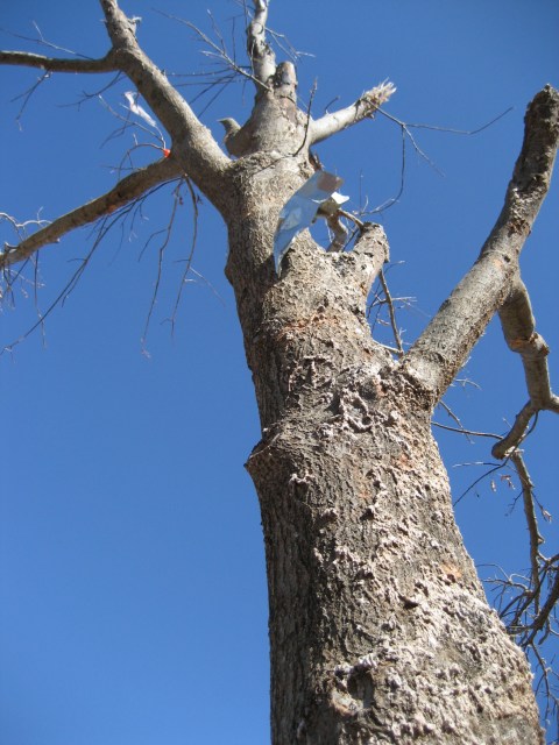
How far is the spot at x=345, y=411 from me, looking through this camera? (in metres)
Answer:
2.59 meters
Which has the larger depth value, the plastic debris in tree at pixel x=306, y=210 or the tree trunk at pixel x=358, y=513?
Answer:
the plastic debris in tree
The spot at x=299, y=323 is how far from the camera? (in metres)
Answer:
2.92 meters
